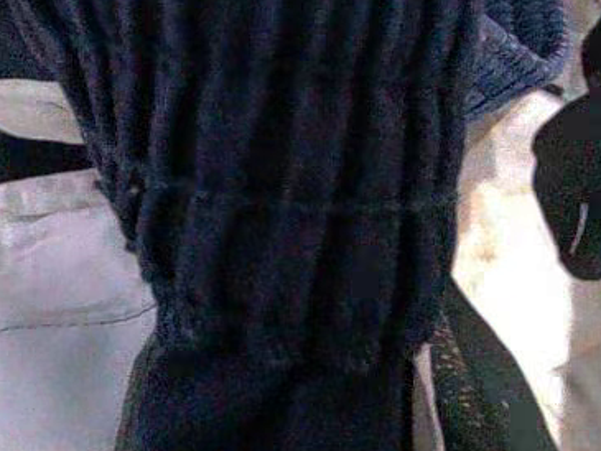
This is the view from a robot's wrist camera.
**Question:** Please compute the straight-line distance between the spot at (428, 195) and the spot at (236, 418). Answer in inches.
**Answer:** Roughly 1.1 inches.

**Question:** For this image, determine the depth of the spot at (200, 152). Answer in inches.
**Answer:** Roughly 2.5 inches.

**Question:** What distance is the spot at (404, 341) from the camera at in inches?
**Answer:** Roughly 2.6 inches.

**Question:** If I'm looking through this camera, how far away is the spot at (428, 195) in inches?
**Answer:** Roughly 2.6 inches.

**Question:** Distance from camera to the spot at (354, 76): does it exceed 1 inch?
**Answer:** Yep.

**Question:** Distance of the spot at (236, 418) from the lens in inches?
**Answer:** Roughly 2.5 inches.

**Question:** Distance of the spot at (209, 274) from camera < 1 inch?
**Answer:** Nope.

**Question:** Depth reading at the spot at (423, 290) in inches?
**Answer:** Roughly 2.7 inches.

